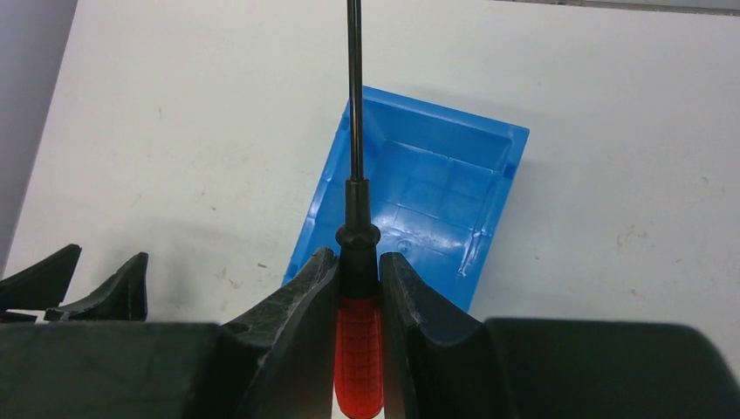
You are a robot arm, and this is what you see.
- At what distance from the camera does point [578, 145] appear? A rough figure will do.
- That's 39 cm.
- Could you work out the distance between point [503, 157] and point [518, 289]? A rough figure will do.
- Just about 15 cm.
- From this vantage point, how far off is point [518, 289]? A rough figure will do.
- Around 39 cm.
- how far away is point [453, 202] from the camera in this shot
A rough figure will do.
- Roughly 41 cm.
- Measure the straight-line distance from point [167, 84] to point [578, 145]. A rough figure will do.
- 52 cm or so.
- Depth comparison between point [503, 157] and point [398, 64]: which is farther?
- Point [398, 64] sits farther back.
- From this vantage point, how far off is point [167, 84]? A rough figure will do.
- 51 cm, roughly.
